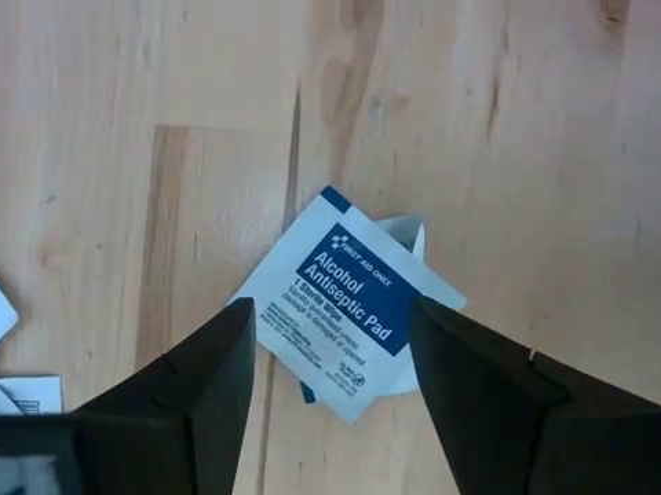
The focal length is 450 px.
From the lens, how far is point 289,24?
132 millimetres

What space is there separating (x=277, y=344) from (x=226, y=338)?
0.176 ft

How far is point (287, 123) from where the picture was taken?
0.437 ft

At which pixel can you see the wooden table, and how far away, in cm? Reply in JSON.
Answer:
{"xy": [481, 124], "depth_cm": 12.9}

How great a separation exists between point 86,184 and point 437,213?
0.11 meters

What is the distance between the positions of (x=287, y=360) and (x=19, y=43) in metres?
0.13

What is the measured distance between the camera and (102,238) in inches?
5.47

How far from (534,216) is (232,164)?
88mm

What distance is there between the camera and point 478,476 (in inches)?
3.08

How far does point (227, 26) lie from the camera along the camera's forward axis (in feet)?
0.44

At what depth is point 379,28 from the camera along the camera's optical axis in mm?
130

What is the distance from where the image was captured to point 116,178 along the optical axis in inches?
5.43

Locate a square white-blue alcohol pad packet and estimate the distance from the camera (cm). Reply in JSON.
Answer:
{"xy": [346, 307], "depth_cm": 12.9}

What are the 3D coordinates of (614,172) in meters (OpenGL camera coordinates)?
(0.077, 0.020, -0.127)

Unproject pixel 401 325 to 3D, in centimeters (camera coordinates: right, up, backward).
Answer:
(2.0, -2.2, -12.7)

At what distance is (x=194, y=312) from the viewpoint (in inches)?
5.41
